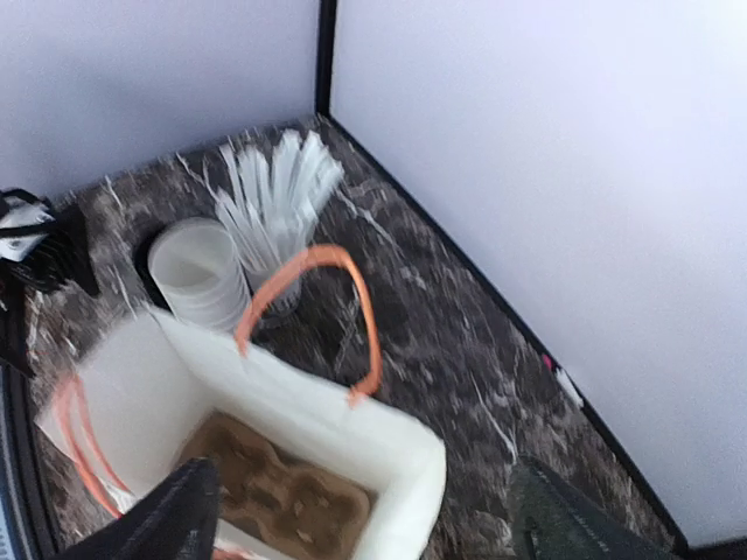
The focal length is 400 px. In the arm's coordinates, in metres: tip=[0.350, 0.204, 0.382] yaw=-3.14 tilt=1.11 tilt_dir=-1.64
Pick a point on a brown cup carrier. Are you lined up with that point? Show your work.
Brown cup carrier: at (292, 499)
Where the gripper would land if lowered vertically: (322, 529)
Offset right in the image ≈ -0.033 m
Offset up in the image ≈ 0.032 m
Image right, in the arm's axes = (cos(yaw), sin(yaw)) = (cos(-3.14), sin(-3.14)) = (-1.000, -0.002)
Image up, in the arm's axes = (-sin(yaw), cos(yaw)) = (0.002, -1.000)
Move = offset right × image right + offset up × image up = -0.033 × (-1.000, -0.002) + 0.032 × (0.002, -1.000) = (0.033, -0.032) m
Goal = tip + move = (0.350, 0.204) + (0.033, -0.032) = (0.383, 0.172) m
Length of the move = √(0.033² + (-0.032)²) = 0.046 m
Lined up (within 0.02 m)? 0.046 ≥ 0.02, so no
